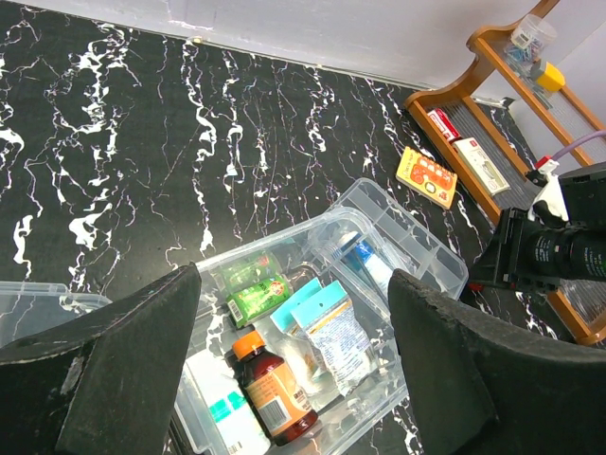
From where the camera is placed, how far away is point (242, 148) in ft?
1.677

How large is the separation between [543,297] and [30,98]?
30.19 inches

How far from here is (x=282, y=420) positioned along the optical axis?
31.9 cm

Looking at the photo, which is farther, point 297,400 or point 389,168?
point 389,168

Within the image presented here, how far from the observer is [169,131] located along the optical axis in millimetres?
480

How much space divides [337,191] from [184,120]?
0.761 ft

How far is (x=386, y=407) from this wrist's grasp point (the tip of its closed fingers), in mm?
190

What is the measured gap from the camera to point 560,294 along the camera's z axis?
556 mm

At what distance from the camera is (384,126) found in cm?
65.4

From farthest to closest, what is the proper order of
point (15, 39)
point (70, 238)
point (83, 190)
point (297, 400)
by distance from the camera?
1. point (15, 39)
2. point (83, 190)
3. point (70, 238)
4. point (297, 400)

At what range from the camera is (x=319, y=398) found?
366mm

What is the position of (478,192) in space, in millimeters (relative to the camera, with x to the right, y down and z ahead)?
(305, -62, 616)

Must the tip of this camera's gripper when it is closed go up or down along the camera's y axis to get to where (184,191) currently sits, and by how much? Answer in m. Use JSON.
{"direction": "up", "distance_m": 0.066}

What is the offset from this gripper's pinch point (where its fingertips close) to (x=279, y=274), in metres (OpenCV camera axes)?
(-0.016, 0.030, 0.260)

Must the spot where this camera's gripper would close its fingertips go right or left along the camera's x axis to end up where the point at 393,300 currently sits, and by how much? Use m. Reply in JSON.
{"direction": "right", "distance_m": 0.038}

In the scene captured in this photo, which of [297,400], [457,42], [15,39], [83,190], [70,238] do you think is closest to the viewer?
[297,400]

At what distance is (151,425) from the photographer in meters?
0.103

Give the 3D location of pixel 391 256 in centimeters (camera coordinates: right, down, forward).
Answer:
(9.0, 2.5, 35.0)

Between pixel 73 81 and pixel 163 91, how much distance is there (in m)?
0.109

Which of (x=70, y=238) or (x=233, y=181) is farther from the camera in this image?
(x=233, y=181)

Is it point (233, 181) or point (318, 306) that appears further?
point (233, 181)

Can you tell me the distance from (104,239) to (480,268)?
46.8 cm

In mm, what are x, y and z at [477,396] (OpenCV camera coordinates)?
(37, 34, 75)

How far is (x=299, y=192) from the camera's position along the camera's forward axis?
1.667 feet

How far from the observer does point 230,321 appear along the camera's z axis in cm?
38.7

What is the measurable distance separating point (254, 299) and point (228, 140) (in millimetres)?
236

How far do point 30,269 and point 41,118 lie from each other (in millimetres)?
191
